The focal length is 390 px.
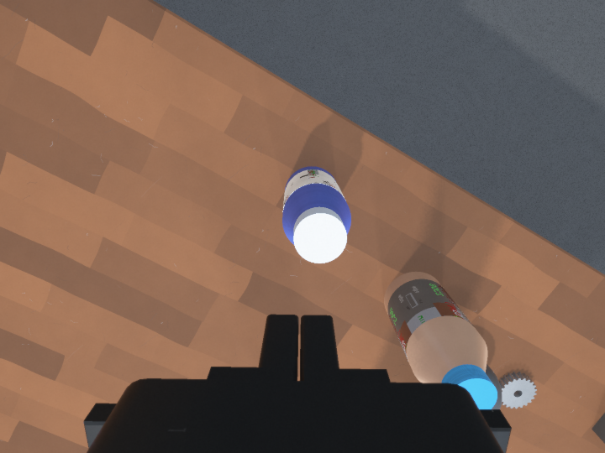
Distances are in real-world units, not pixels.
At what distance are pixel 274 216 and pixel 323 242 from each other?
0.381 ft

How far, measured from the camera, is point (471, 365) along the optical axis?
0.245m

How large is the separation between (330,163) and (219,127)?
0.092 meters

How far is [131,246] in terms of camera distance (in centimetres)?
33.4

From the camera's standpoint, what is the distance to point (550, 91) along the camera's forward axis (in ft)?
3.020

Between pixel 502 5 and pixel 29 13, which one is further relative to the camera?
pixel 502 5

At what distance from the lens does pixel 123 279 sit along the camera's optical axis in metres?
0.344

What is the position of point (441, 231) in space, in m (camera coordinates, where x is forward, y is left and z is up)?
(0.337, -0.120, -0.005)

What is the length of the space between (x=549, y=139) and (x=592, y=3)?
0.978 feet

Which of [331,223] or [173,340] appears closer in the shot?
[331,223]

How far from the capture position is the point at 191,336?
0.364 metres

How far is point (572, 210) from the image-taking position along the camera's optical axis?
101.5cm

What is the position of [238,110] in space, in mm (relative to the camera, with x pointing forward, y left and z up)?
(301, 50, 90)

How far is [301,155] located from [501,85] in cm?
80.8

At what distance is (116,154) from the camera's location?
310 millimetres

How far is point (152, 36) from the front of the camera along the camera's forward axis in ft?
0.929

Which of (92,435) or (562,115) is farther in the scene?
(562,115)
